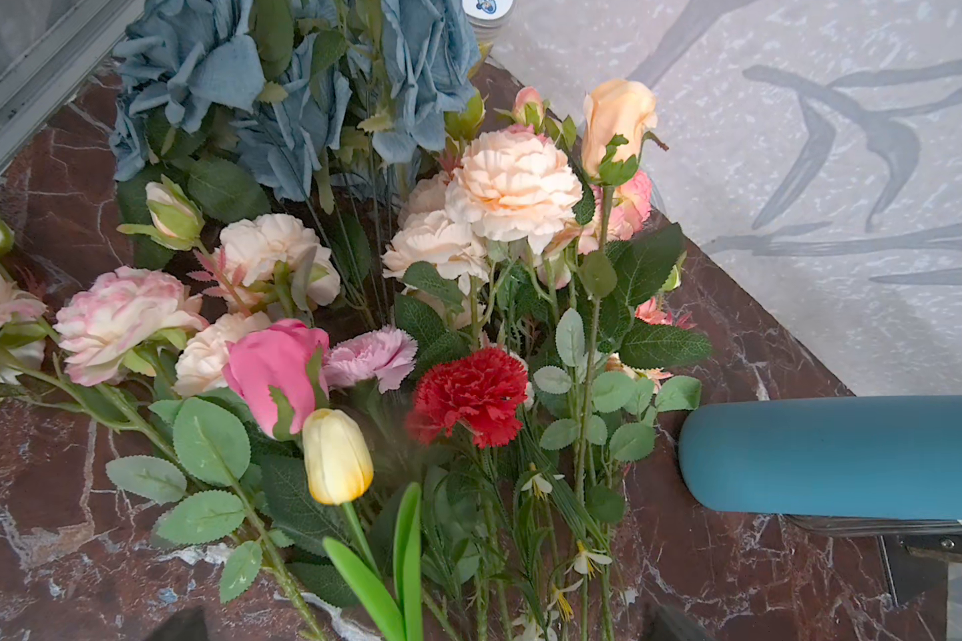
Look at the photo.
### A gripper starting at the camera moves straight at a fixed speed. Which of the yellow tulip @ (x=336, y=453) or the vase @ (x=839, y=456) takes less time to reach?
The yellow tulip

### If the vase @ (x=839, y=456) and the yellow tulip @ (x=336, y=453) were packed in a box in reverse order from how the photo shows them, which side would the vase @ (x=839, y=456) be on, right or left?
Left

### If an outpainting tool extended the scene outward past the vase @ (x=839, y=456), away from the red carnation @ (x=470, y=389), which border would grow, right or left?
Right

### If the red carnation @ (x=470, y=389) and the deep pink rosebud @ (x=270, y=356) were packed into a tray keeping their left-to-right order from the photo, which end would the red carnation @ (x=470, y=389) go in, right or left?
Right

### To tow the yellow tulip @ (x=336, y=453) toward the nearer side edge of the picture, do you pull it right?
No

